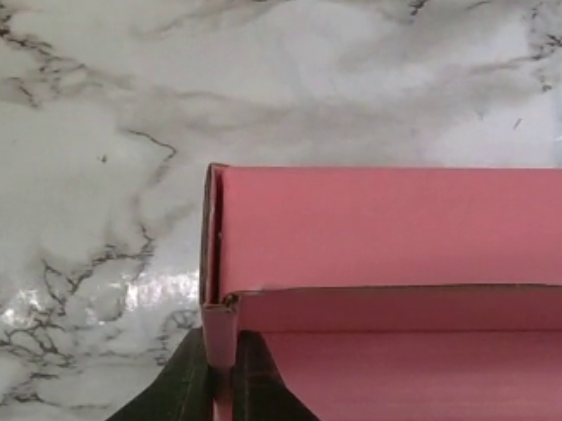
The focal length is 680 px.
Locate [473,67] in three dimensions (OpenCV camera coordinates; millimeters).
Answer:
(55, -41, 200)

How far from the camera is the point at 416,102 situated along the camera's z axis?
19.7 centimetres

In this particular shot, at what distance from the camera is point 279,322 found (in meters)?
0.156

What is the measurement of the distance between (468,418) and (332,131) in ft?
0.280

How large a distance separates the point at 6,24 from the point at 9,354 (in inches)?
3.72

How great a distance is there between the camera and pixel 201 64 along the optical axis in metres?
0.196

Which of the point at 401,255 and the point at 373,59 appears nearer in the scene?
the point at 401,255

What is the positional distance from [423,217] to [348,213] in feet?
0.037

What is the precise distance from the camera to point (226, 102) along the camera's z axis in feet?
0.635

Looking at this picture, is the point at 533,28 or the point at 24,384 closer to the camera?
the point at 24,384

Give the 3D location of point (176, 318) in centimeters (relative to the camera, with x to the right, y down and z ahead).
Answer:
(-2.9, 2.9, 18.0)

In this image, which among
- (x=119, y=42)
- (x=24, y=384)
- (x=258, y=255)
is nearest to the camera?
(x=258, y=255)

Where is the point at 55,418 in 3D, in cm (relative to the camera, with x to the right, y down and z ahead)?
(-6.0, 5.5, 17.3)

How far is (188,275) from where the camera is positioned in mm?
183

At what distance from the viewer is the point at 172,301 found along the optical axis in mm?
181

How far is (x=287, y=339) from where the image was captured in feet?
0.548

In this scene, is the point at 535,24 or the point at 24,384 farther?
the point at 535,24

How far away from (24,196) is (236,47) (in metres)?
0.073

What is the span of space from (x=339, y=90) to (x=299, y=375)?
3.23 inches

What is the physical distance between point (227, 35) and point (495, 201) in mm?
117

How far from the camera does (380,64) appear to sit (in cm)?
19.8

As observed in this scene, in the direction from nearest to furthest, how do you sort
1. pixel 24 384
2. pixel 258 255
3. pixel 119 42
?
pixel 258 255 < pixel 24 384 < pixel 119 42

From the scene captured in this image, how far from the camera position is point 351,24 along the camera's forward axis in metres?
0.200
